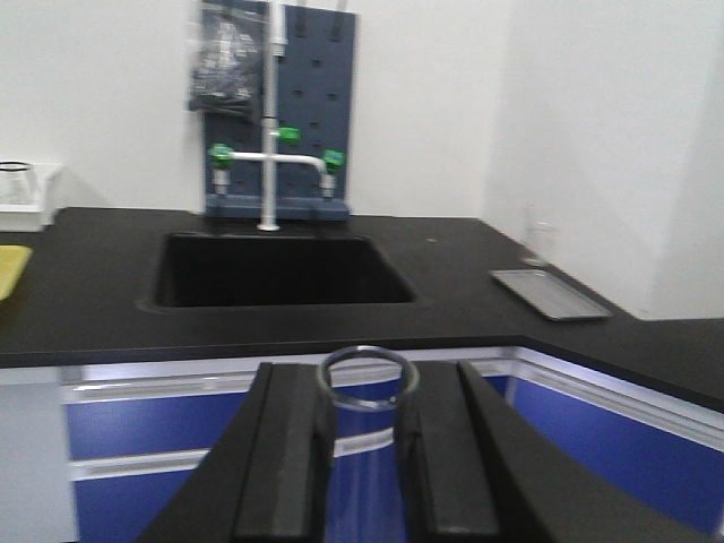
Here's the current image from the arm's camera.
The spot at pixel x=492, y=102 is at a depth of 1.66m.
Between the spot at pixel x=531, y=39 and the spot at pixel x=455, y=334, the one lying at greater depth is the spot at pixel x=531, y=39.
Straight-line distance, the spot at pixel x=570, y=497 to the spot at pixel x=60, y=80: 1.55m.
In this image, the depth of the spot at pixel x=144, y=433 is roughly 0.92m.
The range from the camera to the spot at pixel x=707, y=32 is 0.99m.
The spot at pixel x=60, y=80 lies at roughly 1.35m from the camera.
